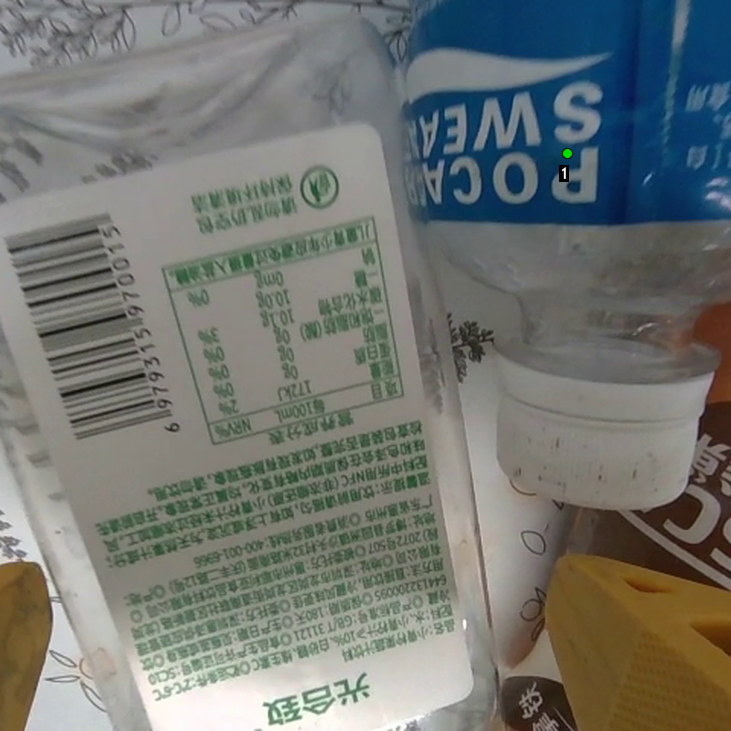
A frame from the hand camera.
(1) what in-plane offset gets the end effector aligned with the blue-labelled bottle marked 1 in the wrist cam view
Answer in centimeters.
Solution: Right by 3.0 cm, then up by 6.5 cm.
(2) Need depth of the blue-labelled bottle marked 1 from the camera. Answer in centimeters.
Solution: 6.7 cm.
